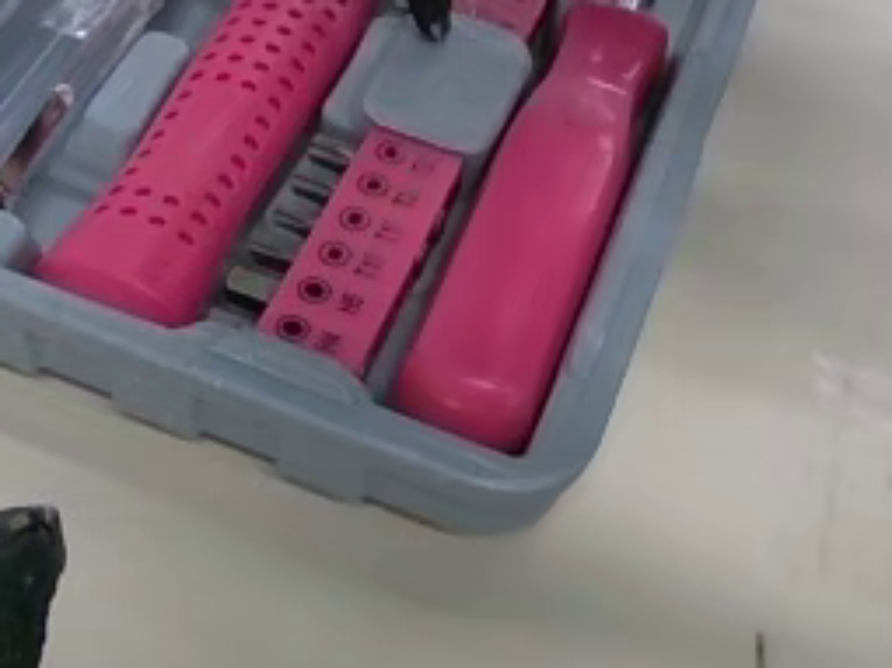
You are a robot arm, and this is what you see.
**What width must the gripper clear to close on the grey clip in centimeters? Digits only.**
2.2

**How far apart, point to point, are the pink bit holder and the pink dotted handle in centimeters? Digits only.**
2.6

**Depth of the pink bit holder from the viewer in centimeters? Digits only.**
19.5

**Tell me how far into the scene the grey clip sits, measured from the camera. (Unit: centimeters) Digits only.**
21.0

